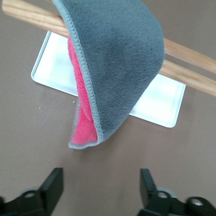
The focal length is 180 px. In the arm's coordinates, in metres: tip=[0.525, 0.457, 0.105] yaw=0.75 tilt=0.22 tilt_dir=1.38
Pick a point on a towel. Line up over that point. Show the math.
Towel: pixel (116, 60)
Spot straight below the gripper: (94, 151)
Offset right in the image ≈ 0.008 m
Offset up in the image ≈ 0.095 m
Image right, in the arm's axes = (cos(yaw), sin(yaw)) = (cos(0.75), sin(0.75)) = (0.732, 0.682)
Image up, in the arm's axes = (-sin(yaw), cos(yaw)) = (-0.682, 0.732)
Move = offset right · image right + offset up · image up = 0.008 · (0.732, 0.682) + 0.095 · (-0.682, 0.732) = (-0.059, 0.075) m
Goal = tip + move = (0.525, 0.457) + (-0.059, 0.075) = (0.466, 0.532) m
Distance to move = √((-0.059)² + 0.075²) = 0.095 m
Lined up already (within 0.02 m)? 0.095 ≥ 0.02, so no
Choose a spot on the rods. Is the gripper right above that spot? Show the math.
Rods: pixel (199, 63)
Spot straight below the gripper: (94, 151)
Offset right in the image ≈ 0.121 m
Offset up in the image ≈ 0.115 m
Image right, in the arm's axes = (cos(yaw), sin(yaw)) = (cos(0.75), sin(0.75)) = (0.732, 0.682)
Image up, in the arm's axes = (-sin(yaw), cos(yaw)) = (-0.682, 0.732)
Move = offset right · image right + offset up · image up = 0.121 · (0.732, 0.682) + 0.115 · (-0.682, 0.732) = (0.010, 0.167) m
Goal = tip + move = (0.525, 0.457) + (0.010, 0.167) = (0.535, 0.624) m
Distance to move = √(0.010² + 0.167²) = 0.167 m
Lined up (within 0.02 m)? 0.167 ≥ 0.02, so no
